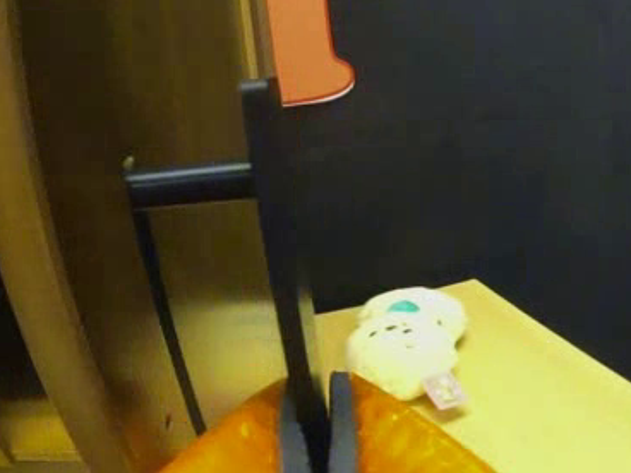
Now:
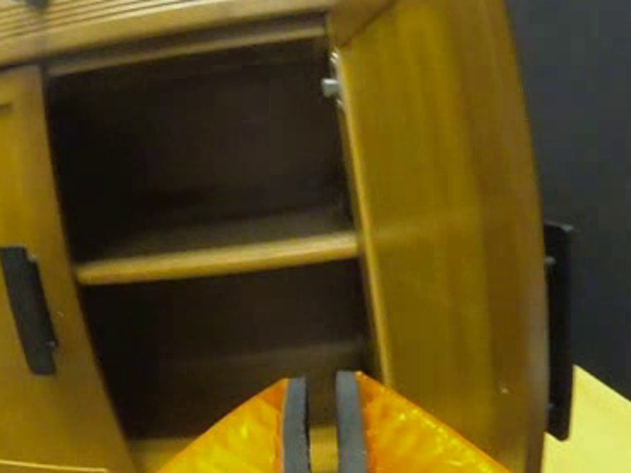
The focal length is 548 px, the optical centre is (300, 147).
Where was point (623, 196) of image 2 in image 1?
[563, 118]
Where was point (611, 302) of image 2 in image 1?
[560, 231]
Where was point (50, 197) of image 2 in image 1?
out of view
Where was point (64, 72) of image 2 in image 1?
out of view
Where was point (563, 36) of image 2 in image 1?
out of view
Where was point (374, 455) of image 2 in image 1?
on the gripper
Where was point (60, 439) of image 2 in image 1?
out of view
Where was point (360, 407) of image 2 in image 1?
on the gripper
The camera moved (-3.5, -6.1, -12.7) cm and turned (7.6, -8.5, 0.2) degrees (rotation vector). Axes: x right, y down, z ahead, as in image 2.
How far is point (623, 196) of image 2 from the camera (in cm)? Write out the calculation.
Same point in image 1: (563, 118)
Lens distortion: too large to triangulate
Depth ≈ 105.7 cm
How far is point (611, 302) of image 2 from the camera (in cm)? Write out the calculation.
Same point in image 1: (560, 231)
Lens distortion: too large to triangulate
Depth ≈ 104.0 cm
